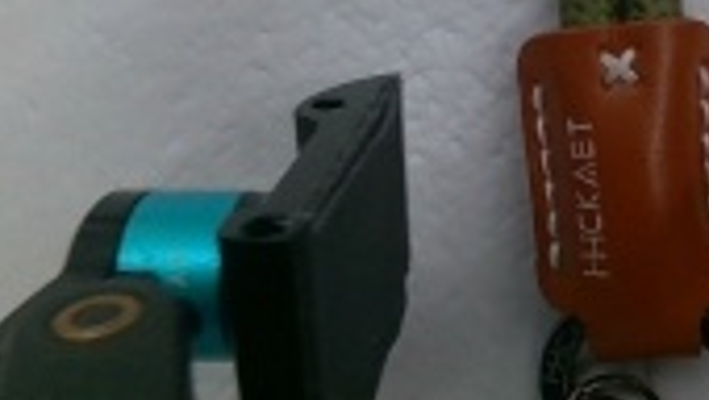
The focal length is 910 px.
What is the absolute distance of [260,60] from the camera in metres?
0.116

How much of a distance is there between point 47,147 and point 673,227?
7.8cm

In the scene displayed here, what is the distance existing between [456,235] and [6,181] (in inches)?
2.22

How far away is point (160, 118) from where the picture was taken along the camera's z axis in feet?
0.393

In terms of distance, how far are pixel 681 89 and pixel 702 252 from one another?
0.75 inches

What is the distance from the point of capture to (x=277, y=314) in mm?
70

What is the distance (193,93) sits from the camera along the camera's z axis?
0.388ft

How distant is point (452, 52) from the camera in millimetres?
112

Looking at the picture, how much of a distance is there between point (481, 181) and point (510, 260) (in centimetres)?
1.1

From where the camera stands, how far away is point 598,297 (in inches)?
4.06

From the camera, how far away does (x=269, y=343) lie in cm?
7.1

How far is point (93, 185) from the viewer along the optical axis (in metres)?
0.123

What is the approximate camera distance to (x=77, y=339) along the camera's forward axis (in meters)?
0.069

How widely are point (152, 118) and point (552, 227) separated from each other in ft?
0.169

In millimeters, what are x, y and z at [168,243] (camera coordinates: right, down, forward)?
(-15, 3, 81)

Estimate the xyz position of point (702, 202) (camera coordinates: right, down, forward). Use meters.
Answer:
(0.040, 0.001, 0.099)

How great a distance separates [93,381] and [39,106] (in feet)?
0.216

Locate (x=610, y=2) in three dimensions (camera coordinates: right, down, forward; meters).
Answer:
(0.030, -0.023, 0.101)
